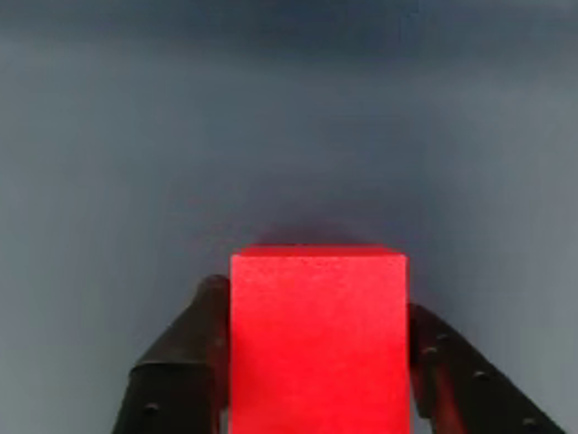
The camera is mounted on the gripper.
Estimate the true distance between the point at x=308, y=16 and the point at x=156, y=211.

about 71 millimetres

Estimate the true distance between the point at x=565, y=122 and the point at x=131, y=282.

about 130 millimetres

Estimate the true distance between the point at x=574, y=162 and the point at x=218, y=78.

about 104 millimetres

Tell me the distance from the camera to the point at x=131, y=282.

about 157 millimetres

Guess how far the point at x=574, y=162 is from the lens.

about 151 millimetres

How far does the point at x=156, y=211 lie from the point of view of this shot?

about 156 millimetres

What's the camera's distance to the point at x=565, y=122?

about 151 millimetres

